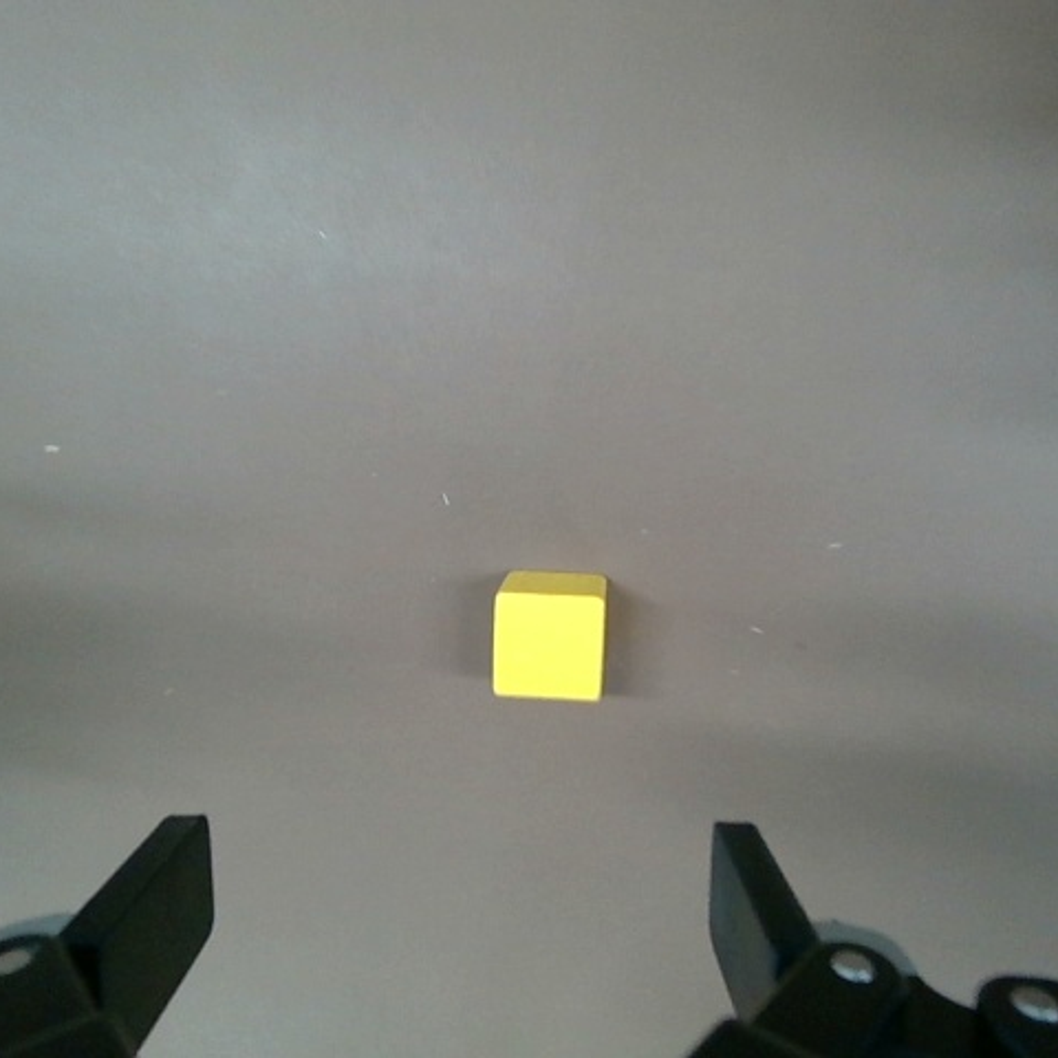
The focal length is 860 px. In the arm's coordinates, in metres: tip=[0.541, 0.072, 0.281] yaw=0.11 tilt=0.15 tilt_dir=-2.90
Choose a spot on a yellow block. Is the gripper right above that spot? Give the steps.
Yellow block: pixel (547, 611)
Where the gripper would land: (575, 591)
Offset right in the image ~ -0.012 m
Offset up in the image ~ -0.009 m
Image right, in the arm's axes = (cos(yaw), sin(yaw)) = (cos(0.11), sin(0.11)) = (0.994, 0.110)
Image up, in the arm's axes = (-sin(yaw), cos(yaw)) = (-0.110, 0.994)
Move = offset right * image right + offset up * image up = -0.012 * (0.994, 0.110) + (-0.009) * (-0.110, 0.994) = (-0.011, -0.010) m
Goal = tip + move = (0.541, 0.072) + (-0.011, -0.010) = (0.530, 0.062) m
Length of the move = sqrt((-0.011)**2 + (-0.010)**2) = 0.015 m
Lined up (within 0.02 m)? 0.015 < 0.02, so yes
